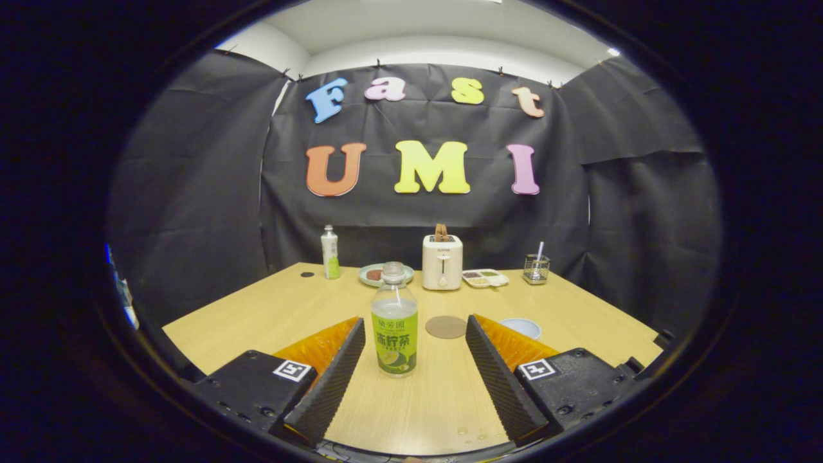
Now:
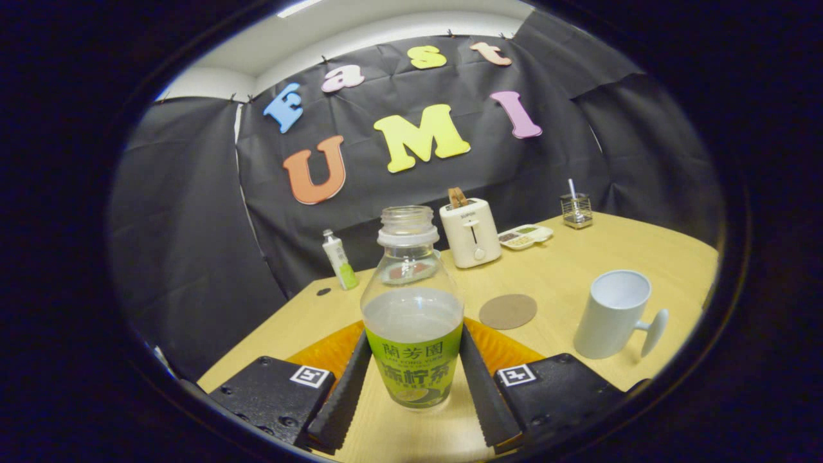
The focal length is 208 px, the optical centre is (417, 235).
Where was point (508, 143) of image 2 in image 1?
[504, 195]
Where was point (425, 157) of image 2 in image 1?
[429, 187]
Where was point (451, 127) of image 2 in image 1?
[460, 167]
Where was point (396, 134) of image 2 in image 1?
[412, 158]
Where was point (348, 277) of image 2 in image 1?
[333, 269]
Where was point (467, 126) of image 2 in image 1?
[474, 169]
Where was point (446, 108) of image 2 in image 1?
[463, 147]
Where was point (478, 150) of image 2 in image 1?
[475, 194]
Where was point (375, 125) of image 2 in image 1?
[397, 144]
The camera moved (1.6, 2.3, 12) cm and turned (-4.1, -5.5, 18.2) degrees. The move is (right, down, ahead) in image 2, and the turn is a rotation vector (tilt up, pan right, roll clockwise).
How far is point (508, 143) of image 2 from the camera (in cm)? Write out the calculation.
In image 1: (504, 195)
Lens distortion: too large to triangulate
Depth ≈ 71.8 cm
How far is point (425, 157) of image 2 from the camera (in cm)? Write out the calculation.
In image 1: (429, 187)
Lens distortion: too large to triangulate
Depth ≈ 75.1 cm
